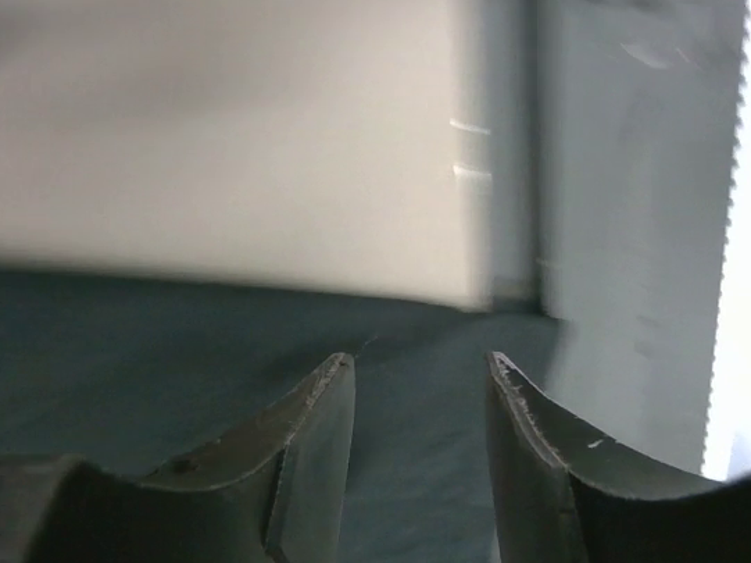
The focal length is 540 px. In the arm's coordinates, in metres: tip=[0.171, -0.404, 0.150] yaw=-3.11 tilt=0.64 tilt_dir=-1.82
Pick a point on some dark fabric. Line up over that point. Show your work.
Dark fabric: pixel (122, 373)
Spot straight below the gripper: (366, 269)
Gap right in the image ≈ -0.119 m
Gap up in the image ≈ -0.043 m
Image right, in the arm's axes = (cos(yaw), sin(yaw)) = (cos(-3.11), sin(-3.11)) = (-1.000, -0.032)
Image up, in the arm's axes = (-sin(yaw), cos(yaw)) = (0.032, -1.000)
Move = gap right × image right + gap up × image up = -0.119 × (-1.000, -0.032) + (-0.043) × (0.032, -1.000) = (0.118, 0.047) m
Target = tip + move = (0.171, -0.404) + (0.118, 0.047) = (0.289, -0.357) m
Length of the move = √(0.118² + 0.047²) = 0.127 m
Lined up before moving (within 0.02 m)? 0.127 ≥ 0.02, so no
